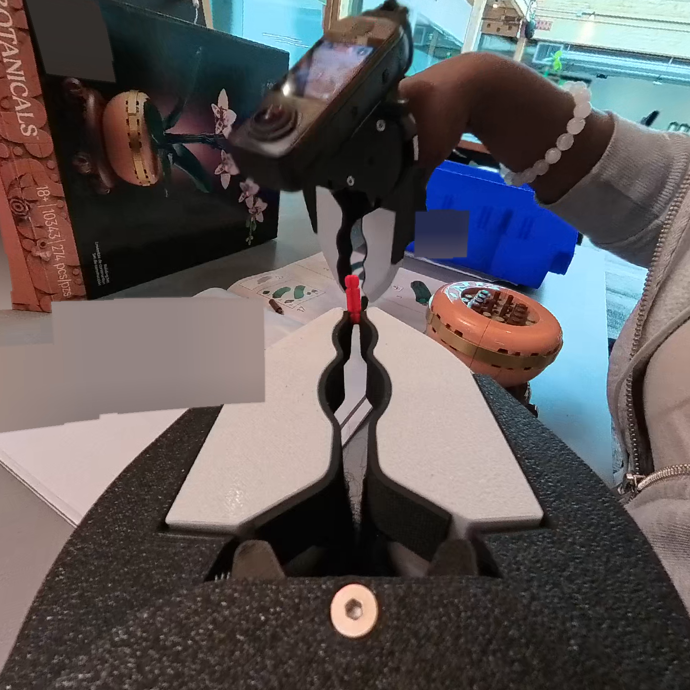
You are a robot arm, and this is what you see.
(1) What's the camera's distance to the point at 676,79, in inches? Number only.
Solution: 184.4
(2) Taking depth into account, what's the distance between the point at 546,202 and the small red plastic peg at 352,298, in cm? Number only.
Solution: 23.9
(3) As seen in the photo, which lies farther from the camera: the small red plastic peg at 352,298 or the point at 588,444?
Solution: point at 588,444
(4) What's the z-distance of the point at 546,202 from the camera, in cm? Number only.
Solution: 29.0
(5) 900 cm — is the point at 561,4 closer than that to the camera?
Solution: Yep.
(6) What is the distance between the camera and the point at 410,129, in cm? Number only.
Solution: 22.2
